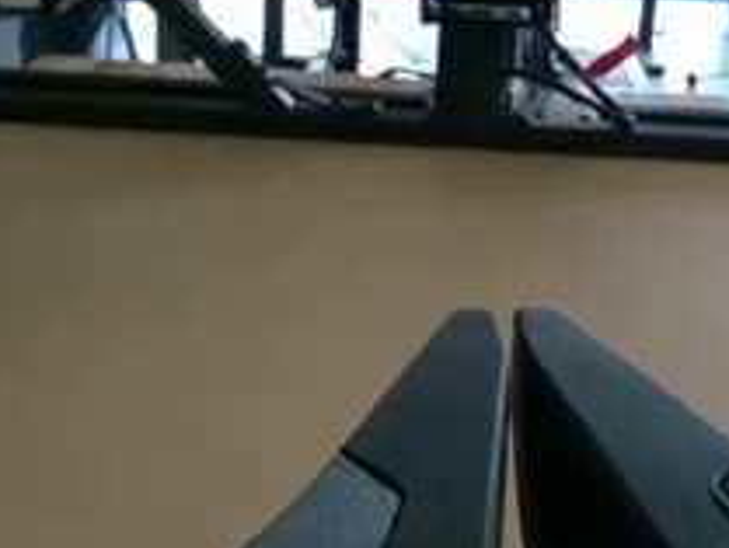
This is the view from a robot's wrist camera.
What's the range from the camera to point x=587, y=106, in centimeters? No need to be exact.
Point x=587, y=106 appears at a camera distance of 76 cm.
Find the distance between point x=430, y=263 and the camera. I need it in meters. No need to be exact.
The distance between the lens and point x=430, y=263 is 0.58 m.
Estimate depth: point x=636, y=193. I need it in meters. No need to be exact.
In this image, the depth of point x=636, y=193 is roughly 0.68 m.
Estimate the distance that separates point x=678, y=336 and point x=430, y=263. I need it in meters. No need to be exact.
As the crow flies, point x=678, y=336 to point x=430, y=263 is 0.13 m.
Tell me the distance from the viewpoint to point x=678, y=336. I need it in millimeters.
From the viewpoint of this photo, point x=678, y=336 is 519 mm away.
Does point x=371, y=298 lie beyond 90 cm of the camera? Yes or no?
no
